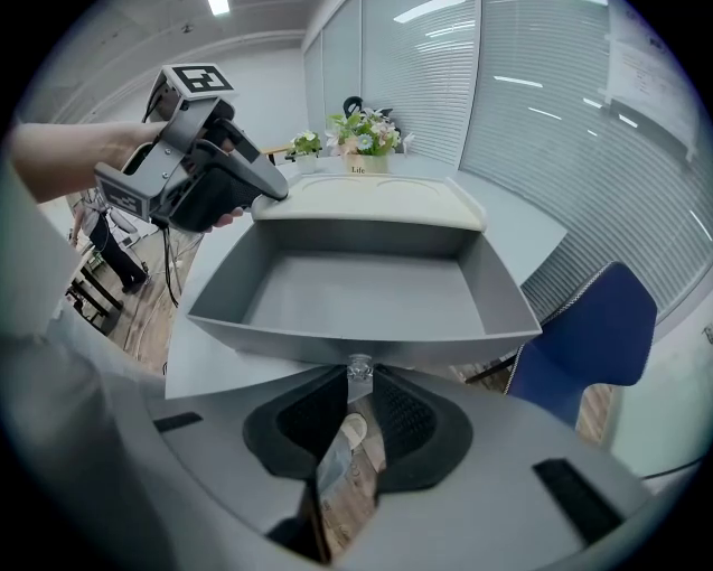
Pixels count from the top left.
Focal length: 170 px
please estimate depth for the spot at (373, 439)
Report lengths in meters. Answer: Somewhere near 0.596 m.
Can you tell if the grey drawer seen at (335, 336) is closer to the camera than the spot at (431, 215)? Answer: Yes.
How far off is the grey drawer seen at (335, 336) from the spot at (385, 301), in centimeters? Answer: I get 7.2 cm.
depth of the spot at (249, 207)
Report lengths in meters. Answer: It's about 0.179 m away.
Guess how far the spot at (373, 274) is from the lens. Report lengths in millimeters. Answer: It's about 181 mm away.
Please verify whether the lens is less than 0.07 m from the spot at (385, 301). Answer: No.
